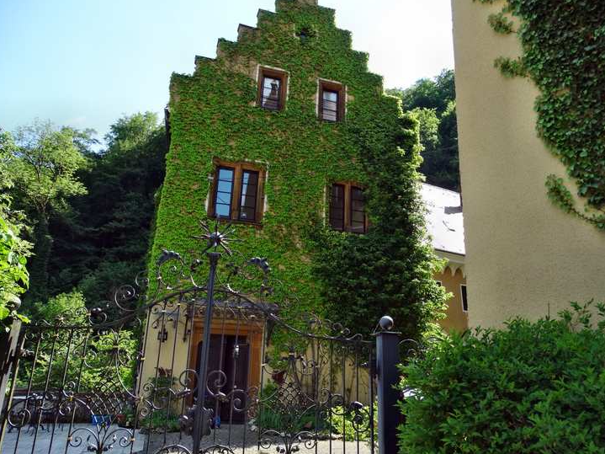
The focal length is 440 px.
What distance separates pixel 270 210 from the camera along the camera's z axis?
11098 mm

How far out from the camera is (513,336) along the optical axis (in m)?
3.08

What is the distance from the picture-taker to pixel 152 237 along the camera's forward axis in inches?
547

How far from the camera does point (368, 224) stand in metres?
11.8

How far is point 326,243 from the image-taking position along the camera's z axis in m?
11.1

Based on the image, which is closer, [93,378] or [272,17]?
[93,378]

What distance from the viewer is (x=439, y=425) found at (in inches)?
103

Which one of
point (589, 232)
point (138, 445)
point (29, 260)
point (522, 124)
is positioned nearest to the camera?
point (589, 232)

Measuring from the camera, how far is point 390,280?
35.2 feet

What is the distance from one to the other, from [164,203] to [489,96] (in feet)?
24.7

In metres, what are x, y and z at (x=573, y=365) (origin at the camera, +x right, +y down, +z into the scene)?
(1.52, 0.78, 2.47)

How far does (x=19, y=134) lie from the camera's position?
2868 cm

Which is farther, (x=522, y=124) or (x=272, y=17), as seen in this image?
(x=272, y=17)

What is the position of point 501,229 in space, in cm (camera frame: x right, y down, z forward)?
(223, 3, 494)

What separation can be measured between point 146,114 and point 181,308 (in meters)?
30.1

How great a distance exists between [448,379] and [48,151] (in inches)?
1147

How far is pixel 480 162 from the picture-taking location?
544 cm

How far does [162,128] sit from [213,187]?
23.5m

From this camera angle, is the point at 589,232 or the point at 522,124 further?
the point at 522,124

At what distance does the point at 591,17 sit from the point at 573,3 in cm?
28

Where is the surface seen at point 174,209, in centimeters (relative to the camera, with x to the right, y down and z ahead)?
(-303, -42, 1043)

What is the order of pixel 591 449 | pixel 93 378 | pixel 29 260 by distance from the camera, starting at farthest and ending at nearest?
pixel 29 260
pixel 93 378
pixel 591 449

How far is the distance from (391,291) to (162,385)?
5521mm
